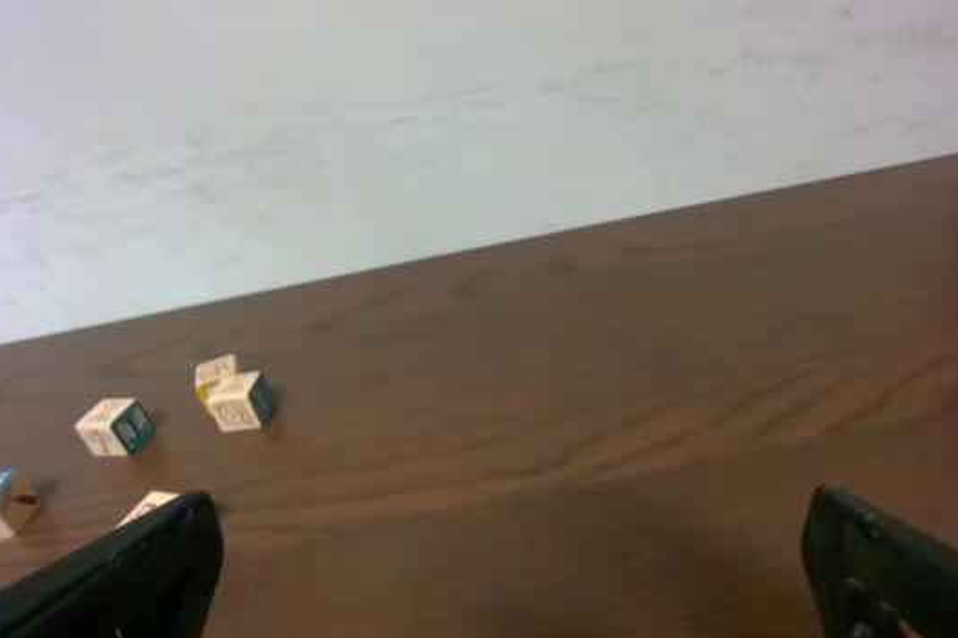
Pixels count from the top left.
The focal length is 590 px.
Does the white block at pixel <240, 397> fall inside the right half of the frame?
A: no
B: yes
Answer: A
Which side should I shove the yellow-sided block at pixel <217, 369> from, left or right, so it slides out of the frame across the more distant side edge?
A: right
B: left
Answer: B
